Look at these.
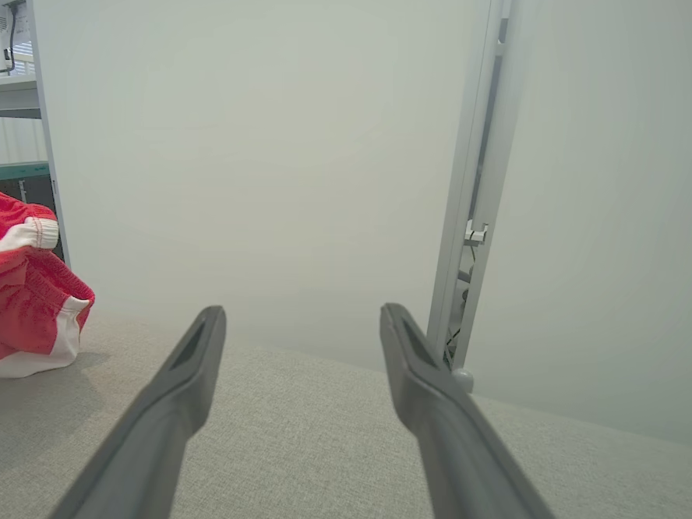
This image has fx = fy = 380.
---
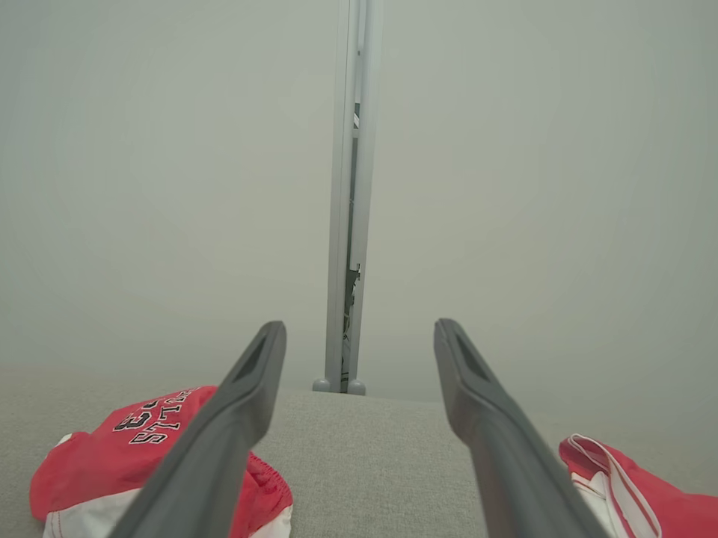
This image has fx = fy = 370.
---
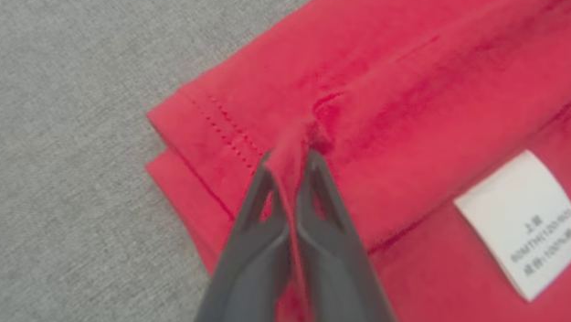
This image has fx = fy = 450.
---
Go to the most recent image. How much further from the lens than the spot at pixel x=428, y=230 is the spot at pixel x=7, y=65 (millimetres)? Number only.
45
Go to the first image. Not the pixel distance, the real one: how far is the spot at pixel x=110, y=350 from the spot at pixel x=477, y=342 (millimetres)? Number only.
558
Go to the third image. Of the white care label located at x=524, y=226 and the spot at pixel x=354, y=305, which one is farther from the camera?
white care label located at x=524, y=226
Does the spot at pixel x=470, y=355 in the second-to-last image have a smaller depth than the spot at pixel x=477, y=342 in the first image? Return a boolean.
true
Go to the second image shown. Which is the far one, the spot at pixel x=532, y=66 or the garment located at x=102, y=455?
spot at pixel x=532, y=66
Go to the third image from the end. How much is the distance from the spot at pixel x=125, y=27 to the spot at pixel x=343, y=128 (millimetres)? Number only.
529
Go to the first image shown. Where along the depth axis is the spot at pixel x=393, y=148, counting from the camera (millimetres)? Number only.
633
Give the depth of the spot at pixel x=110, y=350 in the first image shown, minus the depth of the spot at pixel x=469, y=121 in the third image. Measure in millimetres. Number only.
289
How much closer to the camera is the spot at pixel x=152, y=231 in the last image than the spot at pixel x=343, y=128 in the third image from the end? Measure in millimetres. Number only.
511
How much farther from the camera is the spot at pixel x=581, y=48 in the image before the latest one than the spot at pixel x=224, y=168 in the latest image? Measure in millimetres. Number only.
484
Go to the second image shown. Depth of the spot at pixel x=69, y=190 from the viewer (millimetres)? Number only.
772
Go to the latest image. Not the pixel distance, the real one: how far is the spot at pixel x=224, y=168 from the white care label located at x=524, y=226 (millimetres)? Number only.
82
